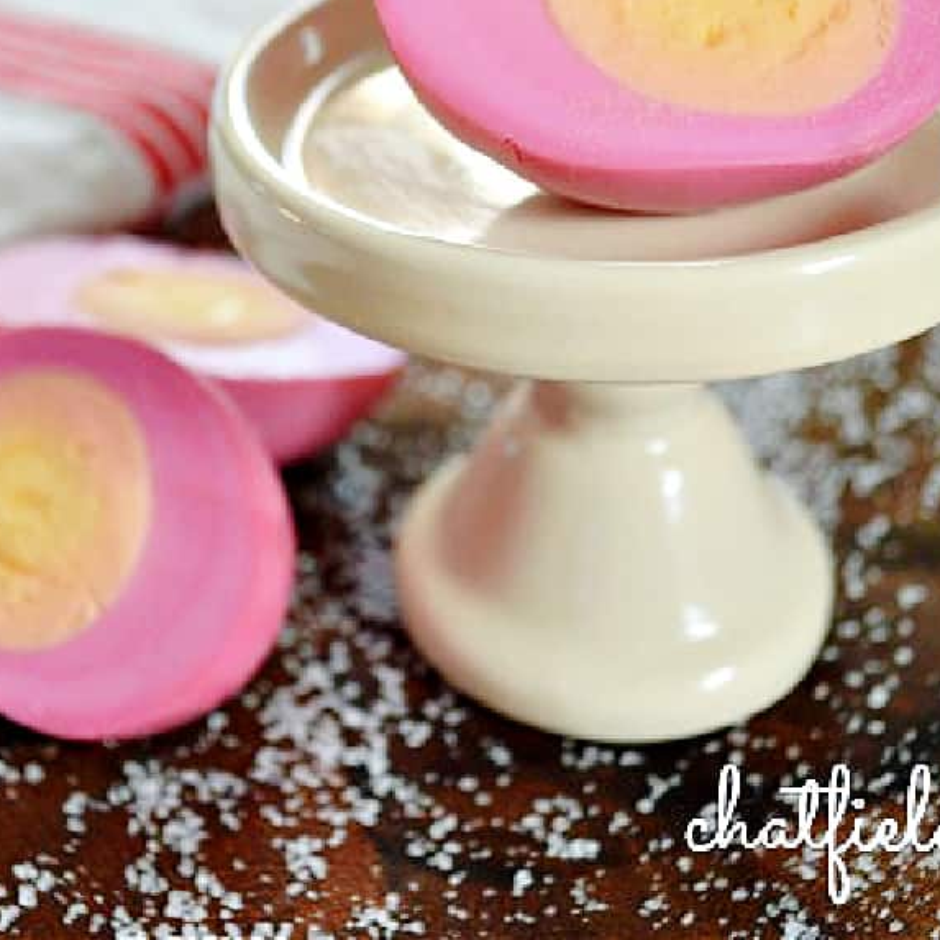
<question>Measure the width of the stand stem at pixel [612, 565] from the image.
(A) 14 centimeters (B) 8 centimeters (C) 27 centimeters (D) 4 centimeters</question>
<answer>(D)</answer>
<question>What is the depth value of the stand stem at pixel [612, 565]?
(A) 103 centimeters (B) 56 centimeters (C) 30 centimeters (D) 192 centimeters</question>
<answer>(C)</answer>
